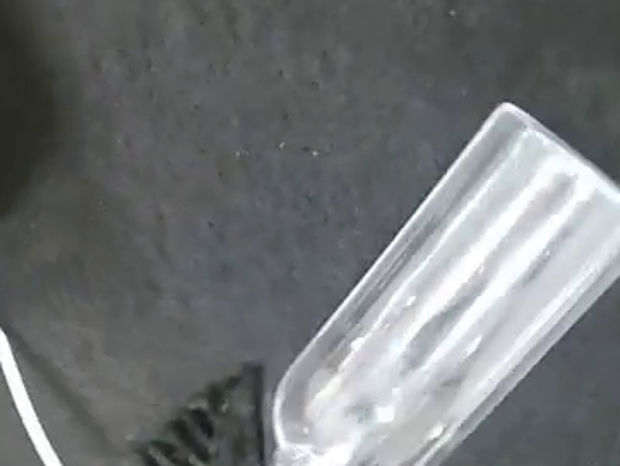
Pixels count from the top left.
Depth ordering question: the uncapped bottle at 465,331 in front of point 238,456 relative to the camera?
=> no
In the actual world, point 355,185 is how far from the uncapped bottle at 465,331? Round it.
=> 5 cm
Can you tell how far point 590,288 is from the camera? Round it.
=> 19 cm
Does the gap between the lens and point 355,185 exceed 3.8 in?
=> yes
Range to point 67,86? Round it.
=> 20 cm
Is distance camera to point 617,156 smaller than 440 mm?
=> yes
